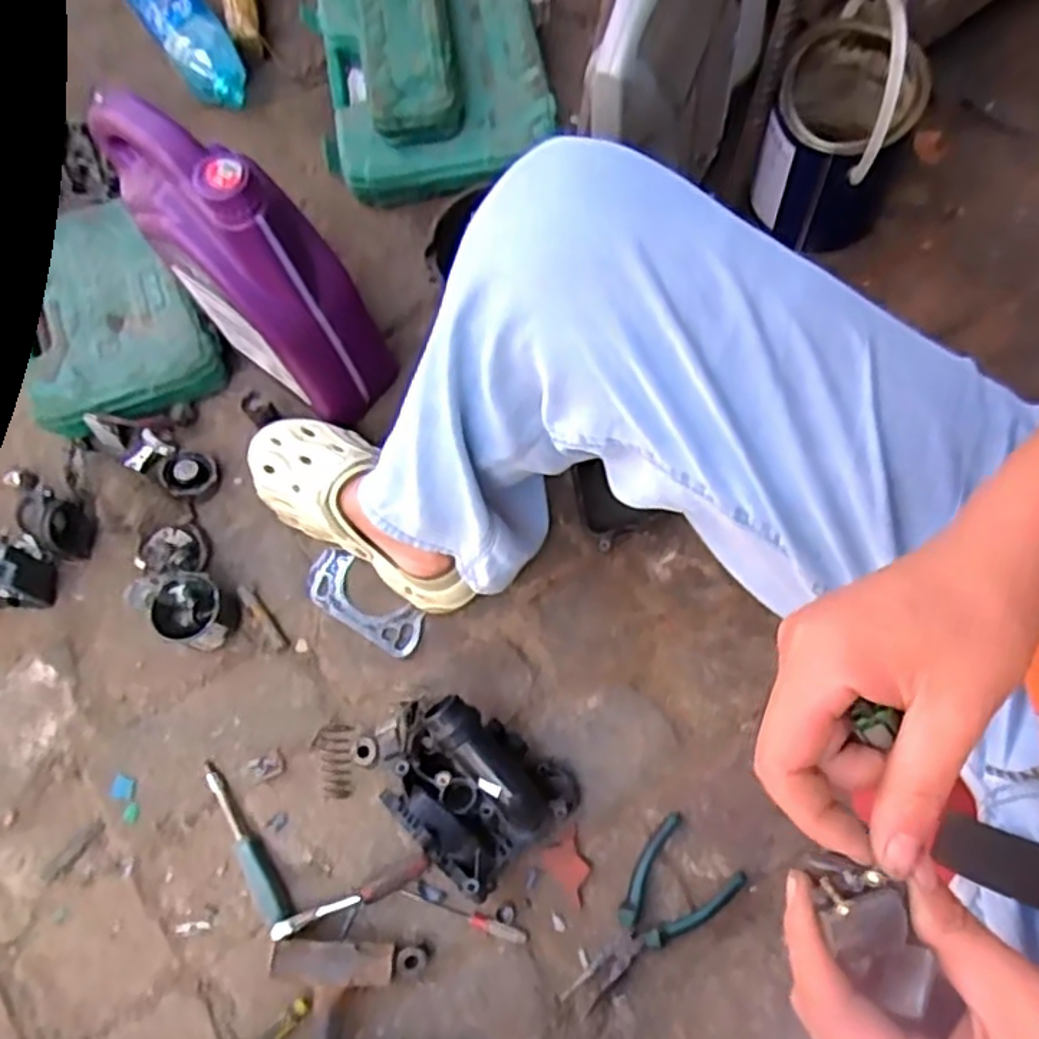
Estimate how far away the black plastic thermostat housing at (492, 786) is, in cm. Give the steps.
Edges: (402, 705), (545, 840)
Physical span ≈ 17.2 cm
Apparent span = √((545 − 402)² + (840 − 705)²) = 197 px
Focal length ≈ 810 px
Depth = focal length × physical span / apparent span = 810 × 17.2 / 197 = 70.7 cm
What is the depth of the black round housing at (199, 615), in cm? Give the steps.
Edges: (147, 611), (240, 611)
Physical span ≈ 9.0 cm
Apparent span = 240 − 147 = 93 px
Depth = focal length × physical span / apparent span = 810 × 9.0 / 93 = 78.4 cm
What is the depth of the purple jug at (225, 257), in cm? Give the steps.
Edges: (105, 90), (366, 413)
Physical span ≈ 37.3 cm
Apparent span = √((366 − 105)² + (413 − 90)²) = 415 px
Depth = focal length × physical span / apparent span = 810 × 37.3 / 415 = 72.8 cm
